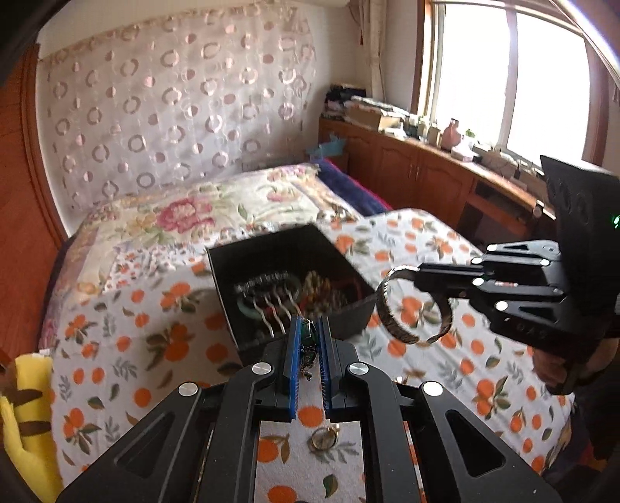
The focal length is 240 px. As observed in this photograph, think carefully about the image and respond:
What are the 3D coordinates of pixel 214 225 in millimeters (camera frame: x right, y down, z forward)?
(-364, -145, 855)

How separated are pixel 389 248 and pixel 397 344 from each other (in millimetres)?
164

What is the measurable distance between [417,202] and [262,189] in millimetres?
974

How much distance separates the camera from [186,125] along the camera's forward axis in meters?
1.43

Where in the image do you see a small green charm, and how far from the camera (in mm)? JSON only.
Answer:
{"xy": [308, 334], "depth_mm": 121}

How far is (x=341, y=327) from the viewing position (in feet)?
0.66

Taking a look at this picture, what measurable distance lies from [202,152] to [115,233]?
116.6cm

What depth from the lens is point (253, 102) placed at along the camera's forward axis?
1.57m

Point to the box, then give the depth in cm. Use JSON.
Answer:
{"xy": [351, 310], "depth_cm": 18.8}

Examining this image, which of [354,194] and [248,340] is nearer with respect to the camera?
[248,340]

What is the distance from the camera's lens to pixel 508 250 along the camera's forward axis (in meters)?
0.15

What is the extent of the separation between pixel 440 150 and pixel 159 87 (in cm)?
201.8

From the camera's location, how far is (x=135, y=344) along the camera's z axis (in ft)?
0.64

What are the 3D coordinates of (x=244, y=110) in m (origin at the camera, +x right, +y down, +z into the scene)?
(-0.527, -1.232, 1.585)

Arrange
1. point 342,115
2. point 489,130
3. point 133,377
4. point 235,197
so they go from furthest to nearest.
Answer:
point 342,115
point 489,130
point 235,197
point 133,377

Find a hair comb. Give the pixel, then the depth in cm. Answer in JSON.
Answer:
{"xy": [271, 298], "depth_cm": 23.3}

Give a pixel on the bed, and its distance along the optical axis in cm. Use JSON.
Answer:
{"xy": [128, 348], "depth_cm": 19.1}

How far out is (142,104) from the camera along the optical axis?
1117 millimetres

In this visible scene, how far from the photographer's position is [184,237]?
799 millimetres

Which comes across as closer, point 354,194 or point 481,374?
point 481,374

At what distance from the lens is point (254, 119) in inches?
65.78
